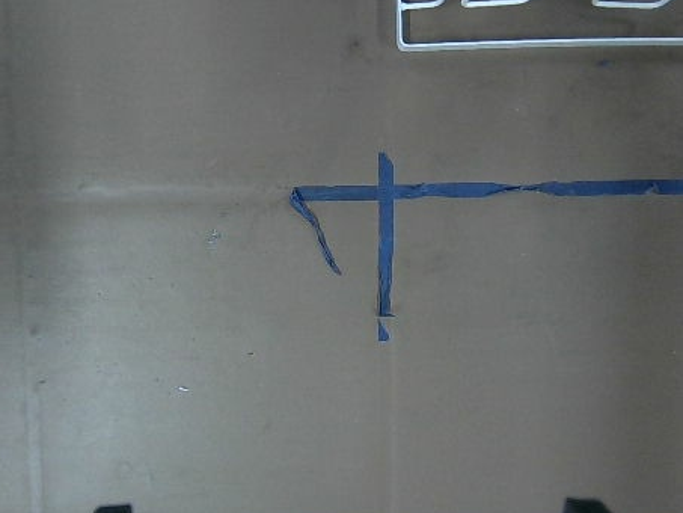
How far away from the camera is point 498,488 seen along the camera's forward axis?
0.497 m

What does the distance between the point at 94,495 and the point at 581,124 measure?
0.423 m

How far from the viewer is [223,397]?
1.589ft

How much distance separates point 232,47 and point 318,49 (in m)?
0.058

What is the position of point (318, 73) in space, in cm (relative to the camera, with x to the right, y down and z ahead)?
(-1.5, -12.3, 47.3)

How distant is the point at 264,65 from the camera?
0.471 metres

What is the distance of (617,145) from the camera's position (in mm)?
485

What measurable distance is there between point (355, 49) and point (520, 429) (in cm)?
28.4

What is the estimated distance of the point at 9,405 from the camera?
0.478 metres

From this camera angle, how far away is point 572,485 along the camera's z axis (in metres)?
0.500

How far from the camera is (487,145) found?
0.481 meters

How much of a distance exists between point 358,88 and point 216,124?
3.88 inches

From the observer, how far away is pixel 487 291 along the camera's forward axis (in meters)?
0.488

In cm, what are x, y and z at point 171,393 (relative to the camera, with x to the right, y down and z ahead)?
(-11.9, 9.5, 48.2)

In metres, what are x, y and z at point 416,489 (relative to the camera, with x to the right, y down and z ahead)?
(0.053, 0.163, 0.495)

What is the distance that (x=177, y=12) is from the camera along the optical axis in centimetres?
46.6

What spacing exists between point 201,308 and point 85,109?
15.7 cm

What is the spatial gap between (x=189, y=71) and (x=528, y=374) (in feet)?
1.020

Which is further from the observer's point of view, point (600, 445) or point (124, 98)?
point (600, 445)
